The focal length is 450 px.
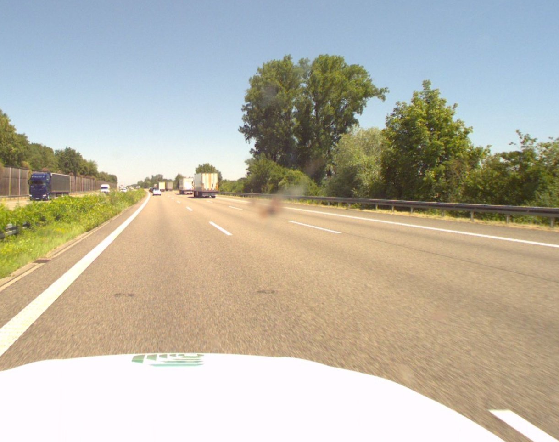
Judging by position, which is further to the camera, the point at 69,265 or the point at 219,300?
the point at 69,265

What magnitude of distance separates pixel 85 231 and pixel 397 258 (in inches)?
411

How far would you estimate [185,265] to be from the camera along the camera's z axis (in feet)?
29.7

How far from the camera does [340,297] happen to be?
22.0 feet

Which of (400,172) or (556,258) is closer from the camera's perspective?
(556,258)

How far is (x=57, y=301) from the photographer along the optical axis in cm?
572

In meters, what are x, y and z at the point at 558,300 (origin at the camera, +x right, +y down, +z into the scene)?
(3.48, 0.98, 7.15)

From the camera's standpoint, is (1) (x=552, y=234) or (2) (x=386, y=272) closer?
(2) (x=386, y=272)

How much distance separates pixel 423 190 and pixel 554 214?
1248 cm

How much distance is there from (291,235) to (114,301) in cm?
964

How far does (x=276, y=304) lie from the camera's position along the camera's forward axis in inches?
241

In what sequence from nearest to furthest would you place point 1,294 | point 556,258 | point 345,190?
1. point 1,294
2. point 556,258
3. point 345,190

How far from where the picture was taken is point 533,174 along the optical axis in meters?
24.0

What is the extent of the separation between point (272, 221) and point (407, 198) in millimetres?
12932

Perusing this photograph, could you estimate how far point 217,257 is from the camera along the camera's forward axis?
33.3ft

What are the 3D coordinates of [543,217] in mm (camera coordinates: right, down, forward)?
(10357, -297, 22018)

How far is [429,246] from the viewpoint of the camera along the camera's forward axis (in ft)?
42.6

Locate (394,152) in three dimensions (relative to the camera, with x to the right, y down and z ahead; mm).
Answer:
(7231, -4658, 33057)

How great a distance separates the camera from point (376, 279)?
8171mm

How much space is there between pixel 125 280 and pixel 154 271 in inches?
33.3

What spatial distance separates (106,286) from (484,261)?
762 cm

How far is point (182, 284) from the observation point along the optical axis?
7.23 meters

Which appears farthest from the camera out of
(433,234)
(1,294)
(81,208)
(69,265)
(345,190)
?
(345,190)
